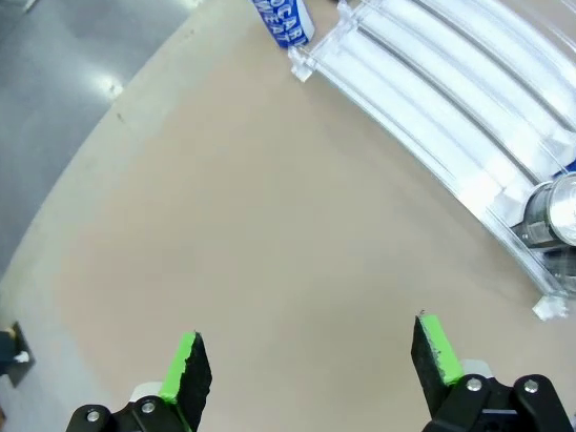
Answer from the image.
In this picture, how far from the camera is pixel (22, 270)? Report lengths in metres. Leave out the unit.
1.51
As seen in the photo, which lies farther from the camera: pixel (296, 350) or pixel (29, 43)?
pixel (29, 43)
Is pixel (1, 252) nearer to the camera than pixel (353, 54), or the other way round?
pixel (353, 54)
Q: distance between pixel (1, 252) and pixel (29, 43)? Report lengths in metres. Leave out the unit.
1.35
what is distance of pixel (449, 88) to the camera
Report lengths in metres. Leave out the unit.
0.36
